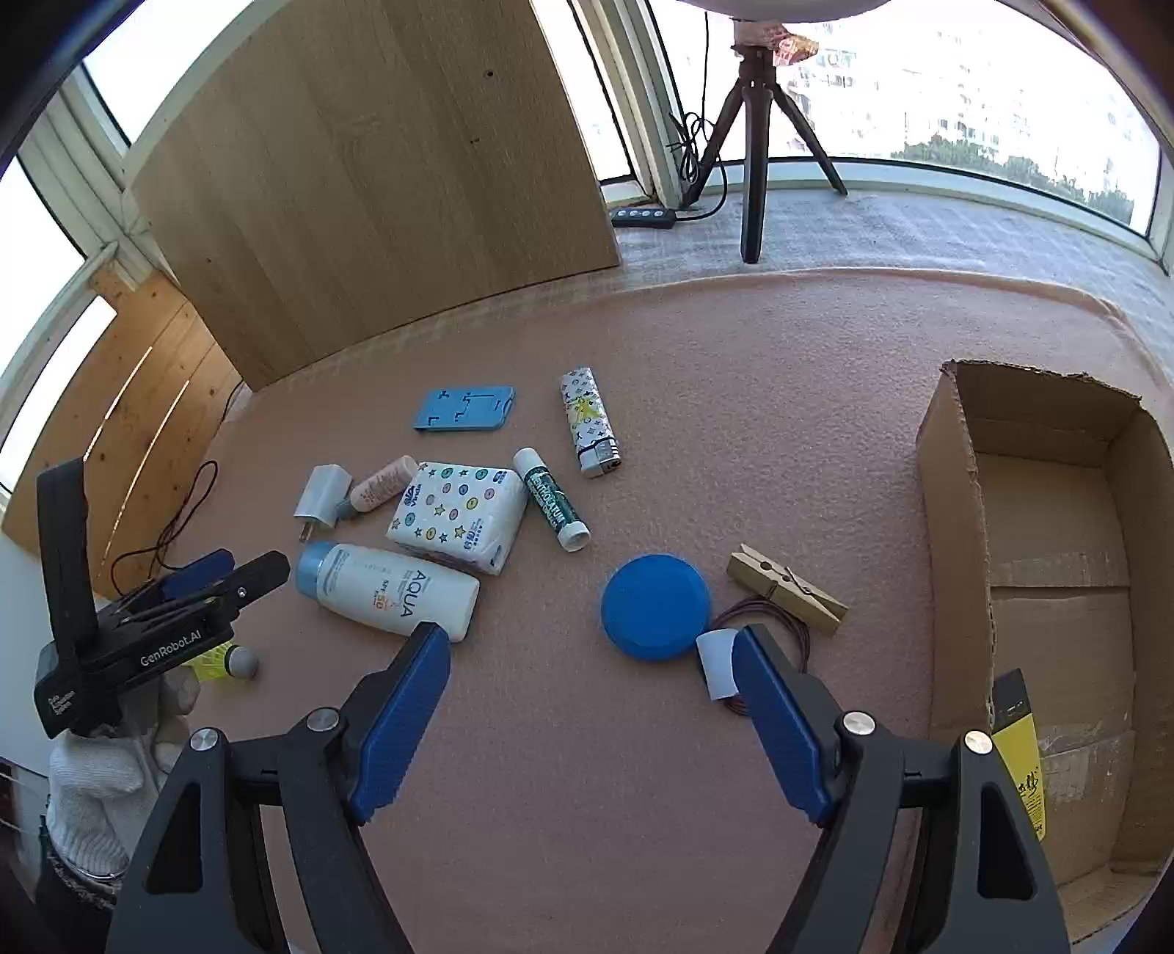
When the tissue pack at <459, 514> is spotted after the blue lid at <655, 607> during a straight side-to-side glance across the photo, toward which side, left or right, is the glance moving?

Left.

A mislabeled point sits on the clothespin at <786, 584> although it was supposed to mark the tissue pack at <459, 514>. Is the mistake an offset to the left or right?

Right.

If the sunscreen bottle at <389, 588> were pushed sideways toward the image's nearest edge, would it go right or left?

Left.

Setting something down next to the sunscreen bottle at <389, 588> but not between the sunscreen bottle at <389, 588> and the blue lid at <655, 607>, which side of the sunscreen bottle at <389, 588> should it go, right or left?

Left.

